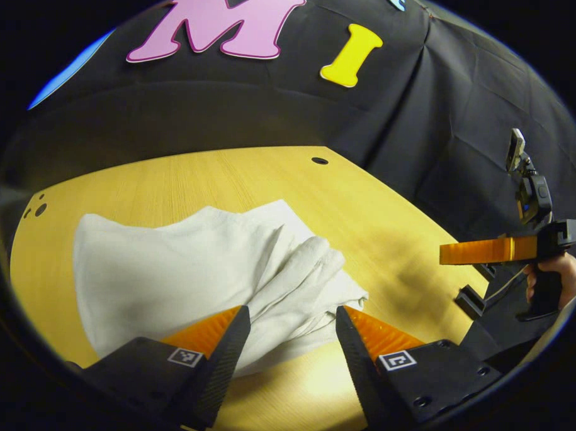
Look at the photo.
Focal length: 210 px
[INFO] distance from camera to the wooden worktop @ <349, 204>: 42 centimeters.
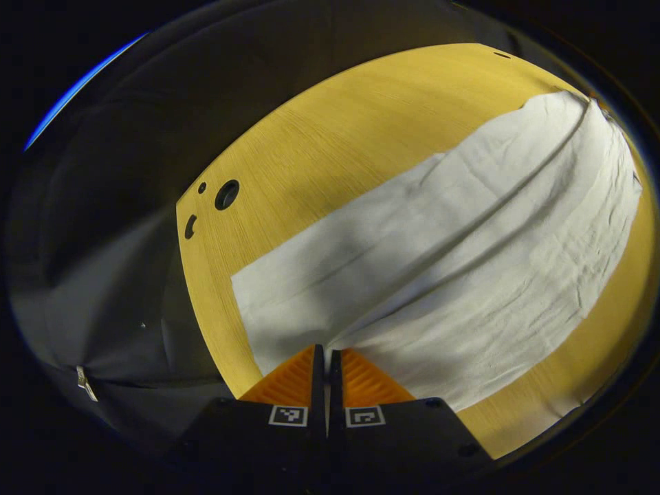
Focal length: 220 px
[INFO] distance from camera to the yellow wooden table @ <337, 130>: 25 centimeters.
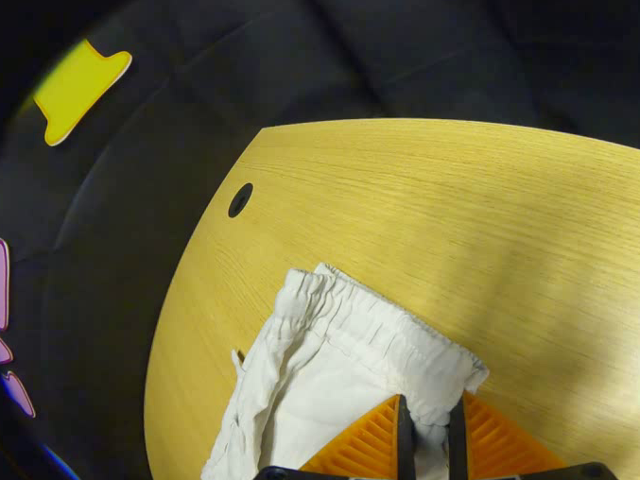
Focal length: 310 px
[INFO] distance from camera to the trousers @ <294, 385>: 17 centimeters.
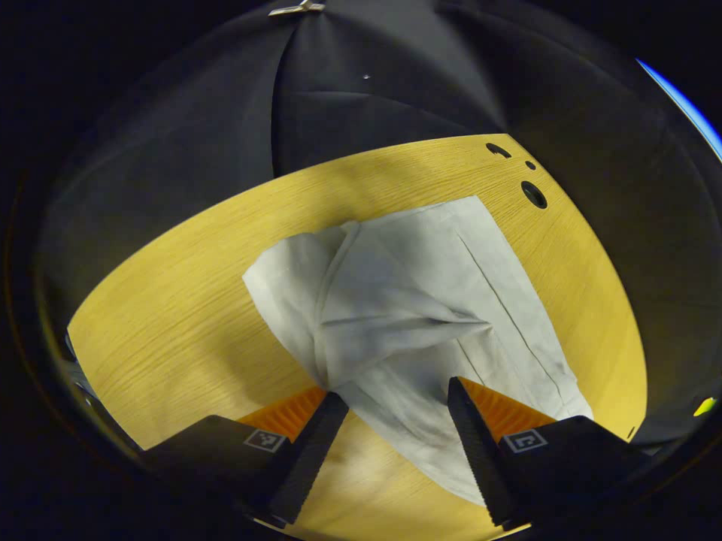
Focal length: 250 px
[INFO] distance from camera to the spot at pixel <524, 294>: 19 centimeters.
